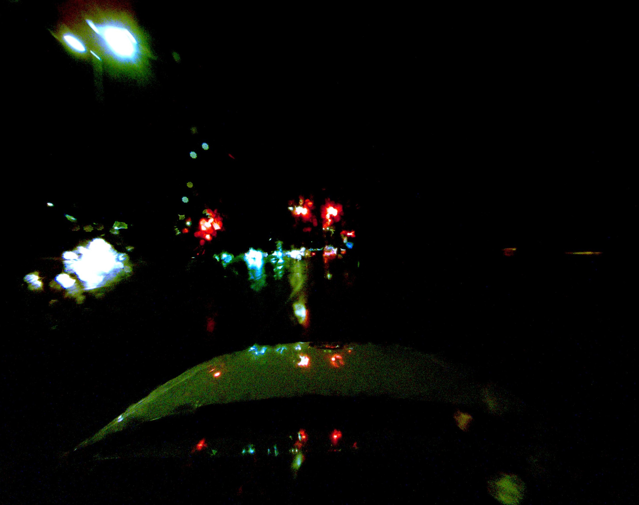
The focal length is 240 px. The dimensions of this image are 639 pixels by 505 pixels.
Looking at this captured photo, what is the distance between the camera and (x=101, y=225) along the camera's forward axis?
8.78 meters

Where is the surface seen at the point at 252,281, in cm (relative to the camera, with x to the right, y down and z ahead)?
(-355, 150, 1191)

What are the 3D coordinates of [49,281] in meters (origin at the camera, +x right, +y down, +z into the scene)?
(-14.50, 1.58, 12.64)

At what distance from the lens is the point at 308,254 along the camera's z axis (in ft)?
132

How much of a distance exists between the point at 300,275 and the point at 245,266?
9226 mm

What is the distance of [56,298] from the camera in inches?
280

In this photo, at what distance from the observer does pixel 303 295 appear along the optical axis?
8.12 meters

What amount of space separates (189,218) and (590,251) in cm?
5092

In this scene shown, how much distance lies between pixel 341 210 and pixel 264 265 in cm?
1629

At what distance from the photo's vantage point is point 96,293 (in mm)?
8109

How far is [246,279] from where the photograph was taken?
12.7 meters

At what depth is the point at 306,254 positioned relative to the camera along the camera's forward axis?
40.4m

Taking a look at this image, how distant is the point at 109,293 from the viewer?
26.9 ft

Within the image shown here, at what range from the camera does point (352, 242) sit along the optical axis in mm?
28682

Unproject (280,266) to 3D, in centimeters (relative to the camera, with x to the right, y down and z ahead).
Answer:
(-700, 248, 3821)
